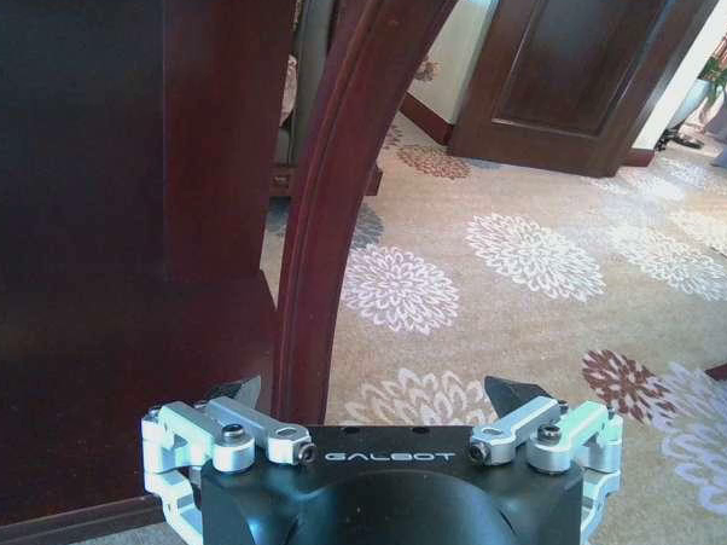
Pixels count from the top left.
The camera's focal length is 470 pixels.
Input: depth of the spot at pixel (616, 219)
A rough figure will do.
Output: ~1832 mm
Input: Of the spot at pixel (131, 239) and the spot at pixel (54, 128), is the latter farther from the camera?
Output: Nope
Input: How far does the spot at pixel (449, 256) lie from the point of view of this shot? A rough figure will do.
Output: ~1327 mm
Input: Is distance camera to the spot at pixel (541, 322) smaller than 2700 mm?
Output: Yep
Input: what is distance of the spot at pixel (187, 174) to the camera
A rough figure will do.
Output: ~767 mm
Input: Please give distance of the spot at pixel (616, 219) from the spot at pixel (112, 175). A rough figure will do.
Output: ~1757 mm
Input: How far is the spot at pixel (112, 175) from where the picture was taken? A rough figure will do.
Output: ~726 mm
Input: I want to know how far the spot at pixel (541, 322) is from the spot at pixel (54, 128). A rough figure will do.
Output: ~1075 mm
